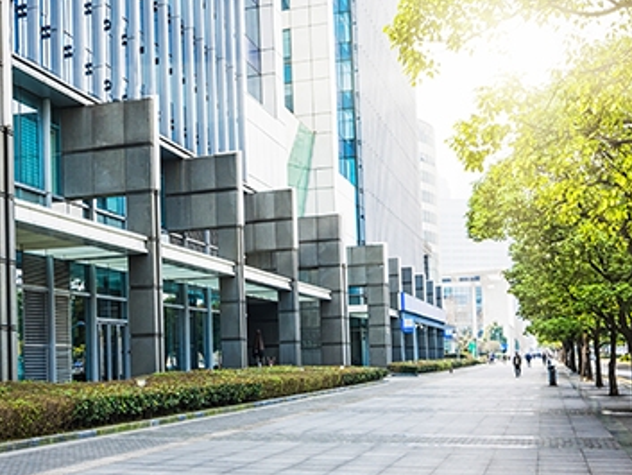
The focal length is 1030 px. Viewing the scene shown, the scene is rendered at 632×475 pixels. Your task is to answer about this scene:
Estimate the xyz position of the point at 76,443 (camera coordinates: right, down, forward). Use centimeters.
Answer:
(-413, 356, 1738)

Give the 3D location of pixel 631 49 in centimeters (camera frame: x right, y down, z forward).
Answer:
(311, -187, 1067)

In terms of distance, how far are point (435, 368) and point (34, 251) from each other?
1803 inches

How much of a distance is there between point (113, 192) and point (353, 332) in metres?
50.1

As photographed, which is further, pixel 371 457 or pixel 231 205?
pixel 231 205

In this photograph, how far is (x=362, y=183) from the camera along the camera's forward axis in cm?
7594

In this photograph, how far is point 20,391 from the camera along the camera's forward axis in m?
19.6

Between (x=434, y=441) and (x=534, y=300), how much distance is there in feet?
74.9

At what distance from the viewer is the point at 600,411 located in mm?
28054

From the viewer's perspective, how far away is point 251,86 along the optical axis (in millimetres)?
57838

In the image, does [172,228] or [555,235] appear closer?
[555,235]

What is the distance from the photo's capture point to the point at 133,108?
30.7 meters

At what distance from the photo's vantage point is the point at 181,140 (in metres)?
41.5

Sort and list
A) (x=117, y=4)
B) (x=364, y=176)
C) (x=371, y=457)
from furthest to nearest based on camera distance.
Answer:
(x=364, y=176)
(x=117, y=4)
(x=371, y=457)

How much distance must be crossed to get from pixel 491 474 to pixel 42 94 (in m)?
20.3

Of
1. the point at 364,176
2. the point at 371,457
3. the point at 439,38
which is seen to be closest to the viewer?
the point at 439,38

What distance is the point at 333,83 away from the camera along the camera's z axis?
69.6 meters

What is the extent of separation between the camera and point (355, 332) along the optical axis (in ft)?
261

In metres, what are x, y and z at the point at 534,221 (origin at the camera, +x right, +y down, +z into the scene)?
(4.90, -0.36, 24.01)

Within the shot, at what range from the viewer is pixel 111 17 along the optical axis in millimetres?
34410

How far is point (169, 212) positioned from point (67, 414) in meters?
21.6

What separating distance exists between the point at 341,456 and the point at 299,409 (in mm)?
12355

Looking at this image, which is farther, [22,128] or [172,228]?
[172,228]
